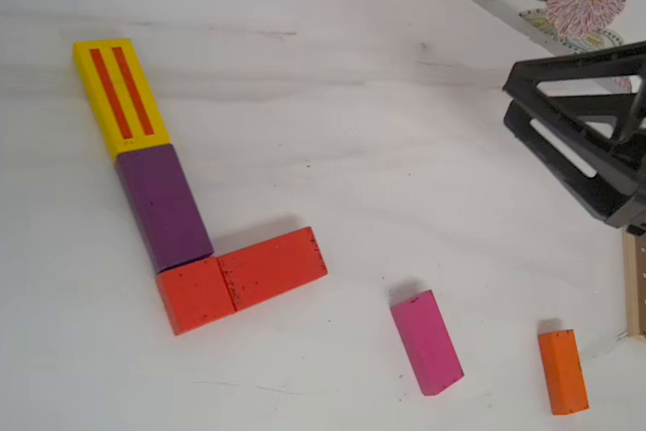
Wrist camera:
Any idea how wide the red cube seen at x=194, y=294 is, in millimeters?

31 mm.

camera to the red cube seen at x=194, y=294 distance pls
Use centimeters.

25.7 cm.

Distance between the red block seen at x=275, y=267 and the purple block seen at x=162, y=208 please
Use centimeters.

6.5 cm.

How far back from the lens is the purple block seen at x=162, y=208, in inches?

10.2 in.

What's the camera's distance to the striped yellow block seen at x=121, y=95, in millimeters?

261 mm.

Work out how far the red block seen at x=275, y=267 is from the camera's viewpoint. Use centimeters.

28.5 cm.

